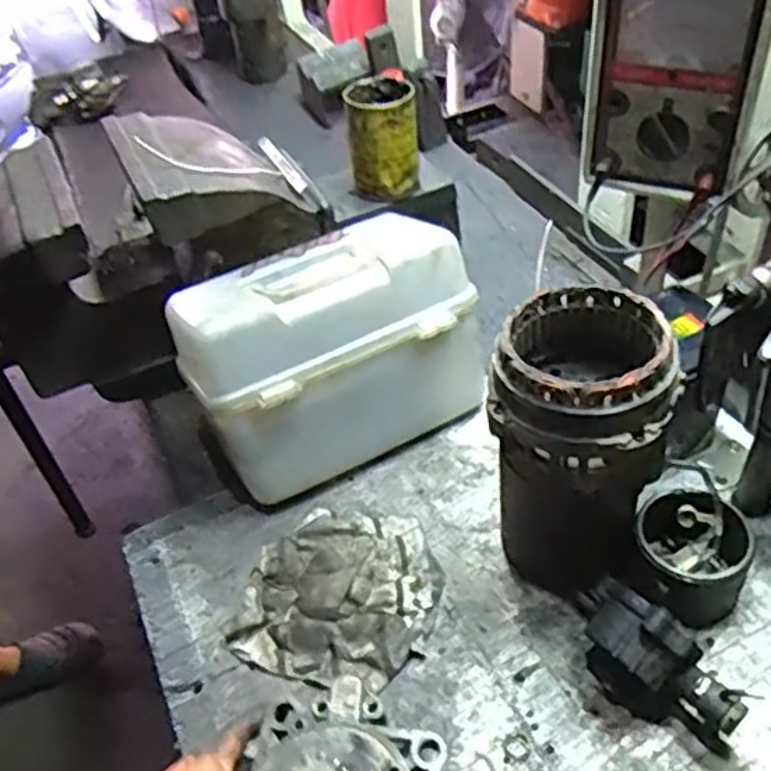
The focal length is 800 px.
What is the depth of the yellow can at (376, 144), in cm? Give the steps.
Endpoints: (376, 75), (392, 200)
Physical size: about 14.1 cm
Size in pixels = sqrt((392 - 376)^2 + (200 - 75)^2) = 126 px
Distance from the camera = focal length * physical size / size in pixels = 800 * 14.1 / 126 = 89.5 cm
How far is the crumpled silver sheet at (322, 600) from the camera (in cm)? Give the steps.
Endpoints: (242, 600), (439, 600)
Physical size: about 16.9 cm
Size in pixels = 439 - 242 = 197 px
Distance from the camera = focal length * physical size / size in pixels = 800 * 16.9 / 197 = 68.6 cm
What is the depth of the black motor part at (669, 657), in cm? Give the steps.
Endpoints: (573, 601), (728, 747)
Physical size: about 15.5 cm
Size in pixels = sqrt((728 - 573)^2 + (747 - 601)^2) = 213 px
Distance from the camera = focal length * physical size / size in pixels = 800 * 15.5 / 213 = 58.2 cm
